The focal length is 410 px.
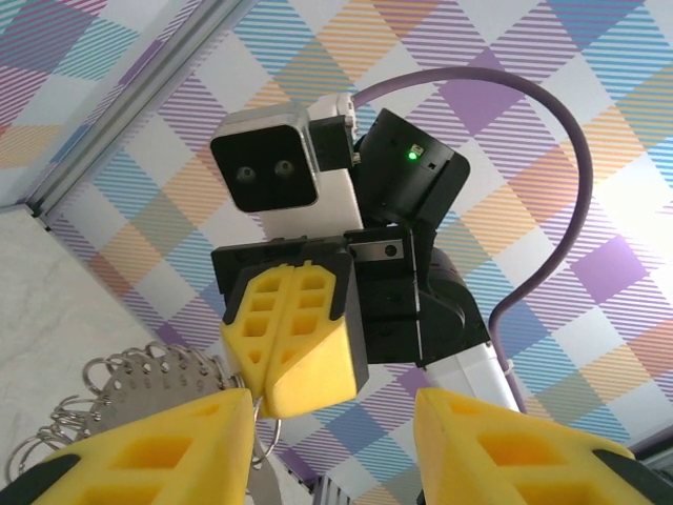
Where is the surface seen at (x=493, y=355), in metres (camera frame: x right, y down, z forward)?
(0.119, 0.074, 0.300)

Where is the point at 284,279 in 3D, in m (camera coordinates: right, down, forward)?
(-0.020, 0.011, 0.177)

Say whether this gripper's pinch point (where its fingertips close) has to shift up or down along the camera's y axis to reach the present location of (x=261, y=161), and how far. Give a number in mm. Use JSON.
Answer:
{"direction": "up", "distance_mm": 75}

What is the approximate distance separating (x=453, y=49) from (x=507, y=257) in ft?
1.07

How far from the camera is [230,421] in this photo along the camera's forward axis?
0.246 ft

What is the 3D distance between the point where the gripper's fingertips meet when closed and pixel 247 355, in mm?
62

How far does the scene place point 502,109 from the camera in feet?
1.97

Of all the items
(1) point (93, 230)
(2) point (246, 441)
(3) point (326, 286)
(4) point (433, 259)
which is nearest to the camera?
(2) point (246, 441)

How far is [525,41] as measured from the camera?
0.57 m

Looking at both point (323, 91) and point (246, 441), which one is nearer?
point (246, 441)

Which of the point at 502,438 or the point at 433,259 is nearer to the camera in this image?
the point at 502,438

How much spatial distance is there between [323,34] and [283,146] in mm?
505

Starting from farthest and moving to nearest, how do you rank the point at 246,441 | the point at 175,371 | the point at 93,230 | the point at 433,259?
the point at 93,230
the point at 433,259
the point at 175,371
the point at 246,441

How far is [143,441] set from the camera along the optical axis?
0.07 metres

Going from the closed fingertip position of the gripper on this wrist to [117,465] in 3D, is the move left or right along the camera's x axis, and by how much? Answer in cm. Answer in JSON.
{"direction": "left", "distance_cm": 3.4}

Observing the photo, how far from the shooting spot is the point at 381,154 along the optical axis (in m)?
0.26

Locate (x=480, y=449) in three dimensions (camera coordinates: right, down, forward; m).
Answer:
(0.024, 0.031, 0.065)

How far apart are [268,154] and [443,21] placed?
0.52m

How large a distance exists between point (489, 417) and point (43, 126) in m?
0.66

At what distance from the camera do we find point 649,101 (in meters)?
0.57

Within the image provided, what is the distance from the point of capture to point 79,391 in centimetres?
53.5

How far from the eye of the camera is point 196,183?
688mm

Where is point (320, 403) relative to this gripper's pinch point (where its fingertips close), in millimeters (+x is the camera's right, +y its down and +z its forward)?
(-4, 18, 54)

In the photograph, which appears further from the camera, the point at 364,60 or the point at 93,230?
the point at 93,230

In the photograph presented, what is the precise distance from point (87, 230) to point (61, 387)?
31.5 centimetres

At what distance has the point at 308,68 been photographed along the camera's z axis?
0.61 meters

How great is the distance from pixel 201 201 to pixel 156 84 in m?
0.19
